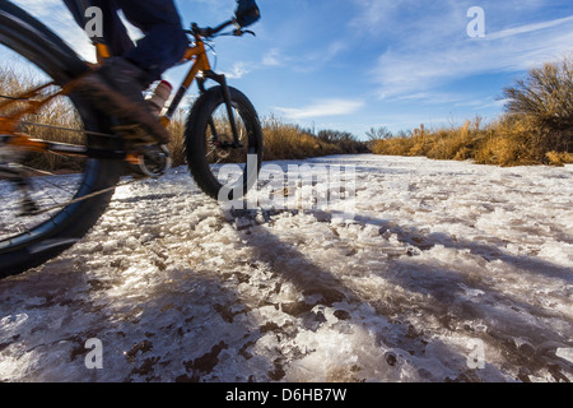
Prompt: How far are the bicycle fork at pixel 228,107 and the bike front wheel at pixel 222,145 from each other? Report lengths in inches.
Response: 9.8 in.

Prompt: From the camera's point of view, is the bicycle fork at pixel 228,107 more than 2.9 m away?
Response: No.

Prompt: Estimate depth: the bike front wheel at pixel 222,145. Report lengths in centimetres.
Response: 193.3 cm.

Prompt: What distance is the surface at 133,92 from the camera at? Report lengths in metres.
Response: 1.076 m.

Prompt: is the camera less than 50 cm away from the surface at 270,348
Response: No.

